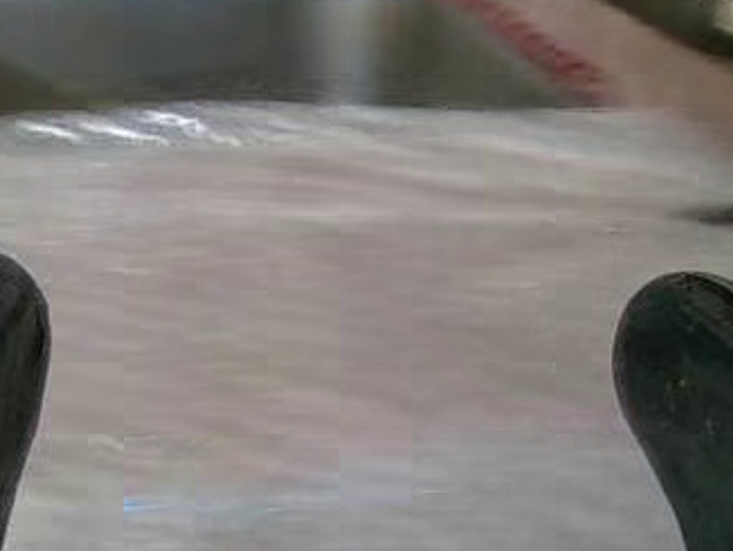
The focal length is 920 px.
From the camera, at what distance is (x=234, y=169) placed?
12.27 inches

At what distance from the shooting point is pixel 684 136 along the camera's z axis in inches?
15.04

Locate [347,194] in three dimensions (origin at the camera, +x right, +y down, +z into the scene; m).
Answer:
(-0.007, -0.027, 0.306)

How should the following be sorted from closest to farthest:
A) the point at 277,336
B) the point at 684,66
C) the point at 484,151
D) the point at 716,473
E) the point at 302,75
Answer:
1. the point at 716,473
2. the point at 277,336
3. the point at 484,151
4. the point at 684,66
5. the point at 302,75

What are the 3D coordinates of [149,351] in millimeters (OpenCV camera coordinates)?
(-58, 20, 236)

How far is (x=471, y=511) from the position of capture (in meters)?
0.231

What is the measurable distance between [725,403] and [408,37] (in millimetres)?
590

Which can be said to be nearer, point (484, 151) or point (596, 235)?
point (596, 235)

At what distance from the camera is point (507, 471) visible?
23.3 cm

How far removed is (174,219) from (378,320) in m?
0.077

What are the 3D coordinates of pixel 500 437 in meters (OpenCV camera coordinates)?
(0.033, 0.041, 0.233)

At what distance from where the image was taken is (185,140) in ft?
1.059

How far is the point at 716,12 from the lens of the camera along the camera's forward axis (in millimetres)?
758

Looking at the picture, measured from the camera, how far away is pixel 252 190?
0.992 ft

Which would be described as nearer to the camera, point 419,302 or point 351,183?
point 419,302

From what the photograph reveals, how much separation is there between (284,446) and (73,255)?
94mm

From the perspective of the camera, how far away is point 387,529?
0.225 m

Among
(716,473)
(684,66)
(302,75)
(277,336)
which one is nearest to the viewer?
(716,473)

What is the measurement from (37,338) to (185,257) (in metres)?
0.175

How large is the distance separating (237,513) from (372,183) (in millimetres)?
137

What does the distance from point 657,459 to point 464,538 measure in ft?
0.461

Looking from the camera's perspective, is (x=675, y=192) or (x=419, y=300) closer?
(x=419, y=300)

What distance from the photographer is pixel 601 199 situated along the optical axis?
12.87 inches
